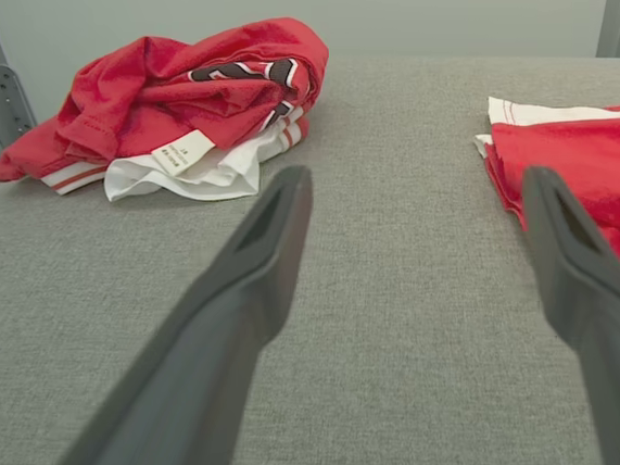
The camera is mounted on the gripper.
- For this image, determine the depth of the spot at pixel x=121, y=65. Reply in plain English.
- 36.6 cm, roughly.
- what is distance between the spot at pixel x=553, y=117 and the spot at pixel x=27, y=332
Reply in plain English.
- roughly 33.7 cm
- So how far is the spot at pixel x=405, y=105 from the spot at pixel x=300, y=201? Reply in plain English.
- About 33.8 cm apart.
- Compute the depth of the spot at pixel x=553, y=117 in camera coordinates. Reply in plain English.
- It's about 34.8 cm away.
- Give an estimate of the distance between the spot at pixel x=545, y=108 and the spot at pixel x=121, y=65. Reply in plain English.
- I'd say 29.9 cm.
